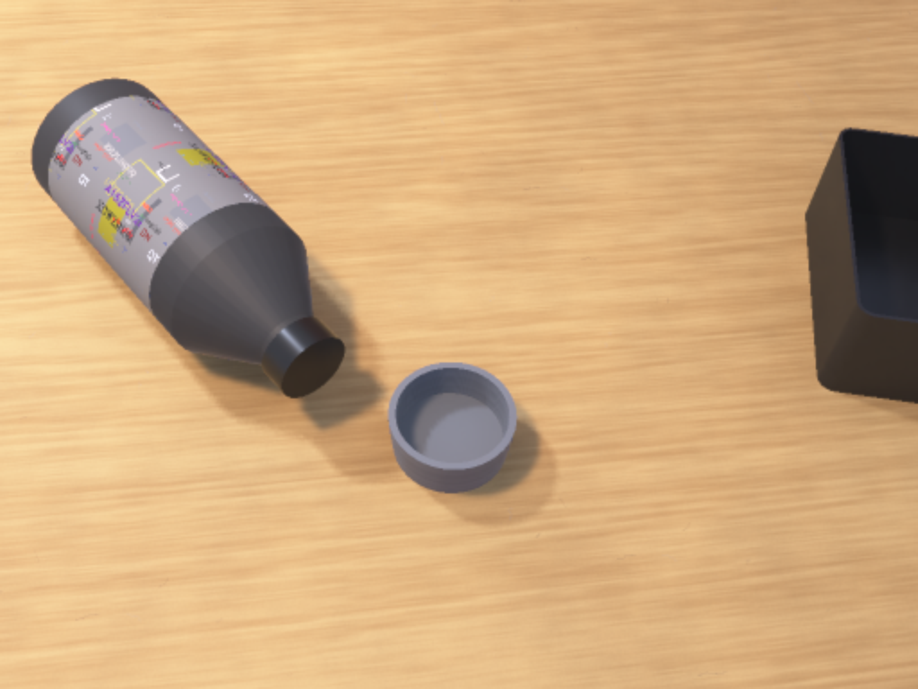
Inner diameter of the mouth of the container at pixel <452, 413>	4.4 cm
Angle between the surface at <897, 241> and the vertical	90 degrees
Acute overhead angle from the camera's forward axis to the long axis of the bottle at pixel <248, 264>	45 degrees
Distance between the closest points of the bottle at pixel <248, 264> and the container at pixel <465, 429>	2.4 cm
